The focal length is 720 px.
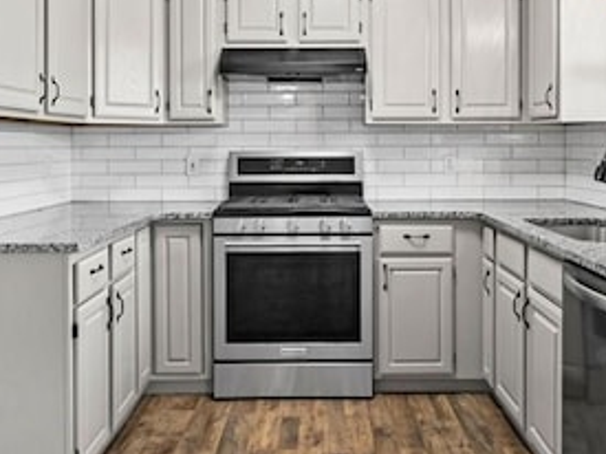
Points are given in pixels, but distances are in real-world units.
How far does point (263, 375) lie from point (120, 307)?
90cm

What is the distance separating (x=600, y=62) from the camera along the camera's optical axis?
3.46m

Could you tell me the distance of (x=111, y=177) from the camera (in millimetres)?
4318

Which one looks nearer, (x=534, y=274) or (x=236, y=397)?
(x=534, y=274)

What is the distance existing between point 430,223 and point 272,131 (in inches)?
44.7

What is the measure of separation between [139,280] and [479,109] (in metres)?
2.01

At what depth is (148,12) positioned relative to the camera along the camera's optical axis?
149 inches

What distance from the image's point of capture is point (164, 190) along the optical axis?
14.2 feet

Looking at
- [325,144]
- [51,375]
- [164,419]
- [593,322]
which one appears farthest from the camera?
[325,144]

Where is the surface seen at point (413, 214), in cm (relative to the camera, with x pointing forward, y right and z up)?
(369, 56, 7)

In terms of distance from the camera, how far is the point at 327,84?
13.8 ft

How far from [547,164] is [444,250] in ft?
3.38

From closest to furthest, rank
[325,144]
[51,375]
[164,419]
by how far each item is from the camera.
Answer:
1. [51,375]
2. [164,419]
3. [325,144]

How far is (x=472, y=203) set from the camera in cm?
419

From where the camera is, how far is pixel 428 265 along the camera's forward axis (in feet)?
12.3

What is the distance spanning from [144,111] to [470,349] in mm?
2120

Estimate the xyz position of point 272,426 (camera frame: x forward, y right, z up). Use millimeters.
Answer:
(3454, -137, -896)

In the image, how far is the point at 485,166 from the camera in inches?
168

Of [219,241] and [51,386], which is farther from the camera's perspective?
[219,241]

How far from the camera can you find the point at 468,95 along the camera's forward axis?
389 cm

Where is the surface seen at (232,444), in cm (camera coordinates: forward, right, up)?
(327, -30, -92)

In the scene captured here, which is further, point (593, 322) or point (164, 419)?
point (164, 419)

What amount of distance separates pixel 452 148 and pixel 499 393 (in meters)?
1.44
